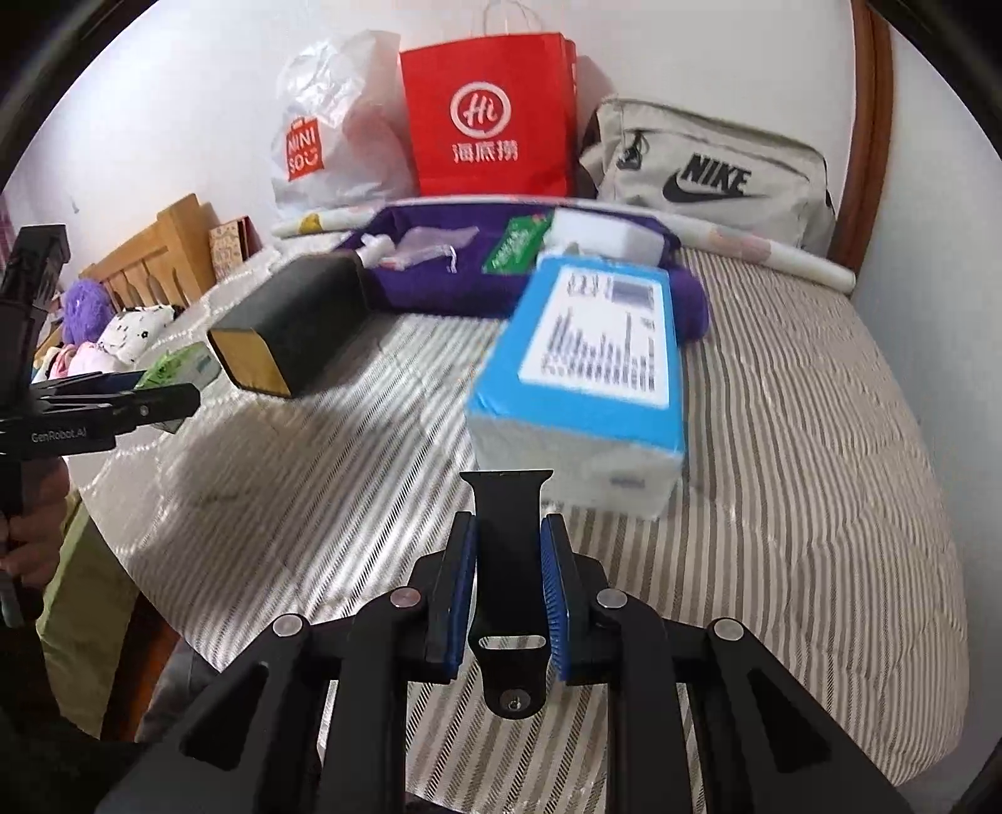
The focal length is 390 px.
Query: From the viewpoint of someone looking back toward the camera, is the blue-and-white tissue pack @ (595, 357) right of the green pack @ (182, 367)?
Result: No.
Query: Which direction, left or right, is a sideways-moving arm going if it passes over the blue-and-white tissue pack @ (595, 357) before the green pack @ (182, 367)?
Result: Left.
